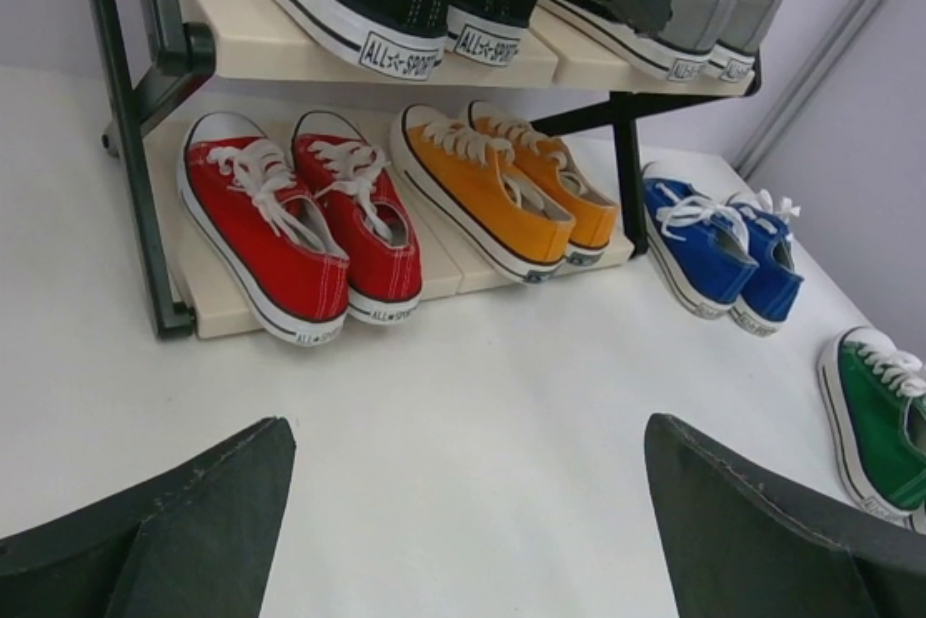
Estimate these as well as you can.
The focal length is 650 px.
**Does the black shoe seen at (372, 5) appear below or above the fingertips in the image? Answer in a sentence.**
The black shoe seen at (372, 5) appears above the fingertips in the image.

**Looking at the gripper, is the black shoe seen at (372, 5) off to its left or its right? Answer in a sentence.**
For the black shoe seen at (372, 5), it's left.

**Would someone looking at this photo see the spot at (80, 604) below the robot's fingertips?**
Yes.

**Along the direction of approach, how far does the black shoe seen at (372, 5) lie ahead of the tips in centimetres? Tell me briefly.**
23.6 cm or so.

